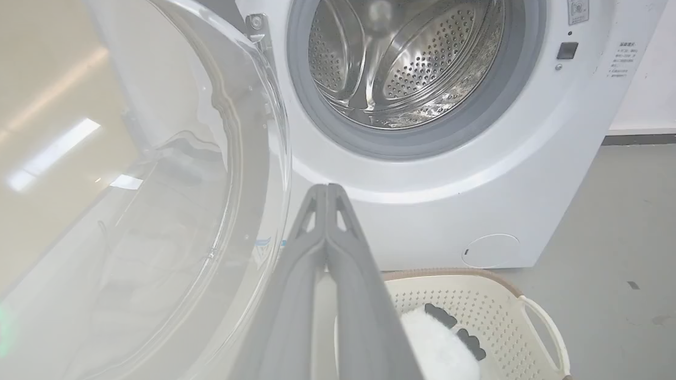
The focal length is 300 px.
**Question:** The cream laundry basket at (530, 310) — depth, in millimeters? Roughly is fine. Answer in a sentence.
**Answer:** In this image, the depth of the cream laundry basket at (530, 310) is roughly 476 mm.

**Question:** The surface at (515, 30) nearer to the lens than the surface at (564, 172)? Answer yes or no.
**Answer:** Yes

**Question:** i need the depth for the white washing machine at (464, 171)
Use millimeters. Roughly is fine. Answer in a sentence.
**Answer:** Along the camera's viewing axis, the white washing machine at (464, 171) is 507 mm out.

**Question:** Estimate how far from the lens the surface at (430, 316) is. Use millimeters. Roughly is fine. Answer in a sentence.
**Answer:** The surface at (430, 316) is at a depth of 488 mm.

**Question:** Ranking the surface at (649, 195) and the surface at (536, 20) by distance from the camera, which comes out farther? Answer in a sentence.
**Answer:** Measured from the camera, the farther of the surface at (649, 195) and the surface at (536, 20) is the surface at (649, 195).

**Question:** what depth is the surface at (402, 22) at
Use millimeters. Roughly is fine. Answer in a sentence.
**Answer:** From where the picture was taken, the surface at (402, 22) is about 699 mm away.

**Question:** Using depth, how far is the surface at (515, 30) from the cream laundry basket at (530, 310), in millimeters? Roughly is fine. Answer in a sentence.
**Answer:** As the crow flies, the surface at (515, 30) to the cream laundry basket at (530, 310) is 420 mm.

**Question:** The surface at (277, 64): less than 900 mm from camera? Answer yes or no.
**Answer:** Yes

